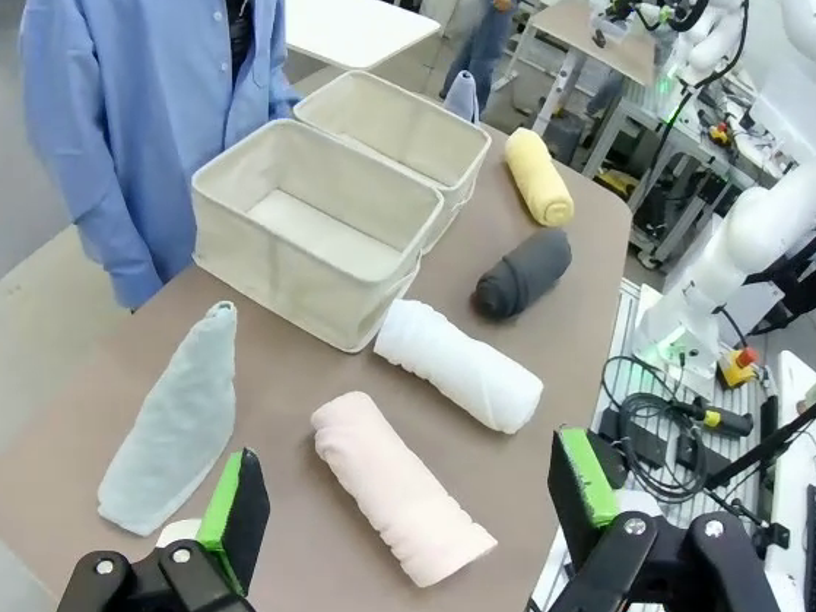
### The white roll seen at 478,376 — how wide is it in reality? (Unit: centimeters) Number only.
7.6

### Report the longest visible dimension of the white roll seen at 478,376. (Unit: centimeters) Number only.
21.2

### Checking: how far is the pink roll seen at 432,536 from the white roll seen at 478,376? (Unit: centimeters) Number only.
20.5

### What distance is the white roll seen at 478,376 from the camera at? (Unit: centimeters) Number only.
60.8

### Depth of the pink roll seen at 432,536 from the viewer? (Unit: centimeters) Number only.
47.6

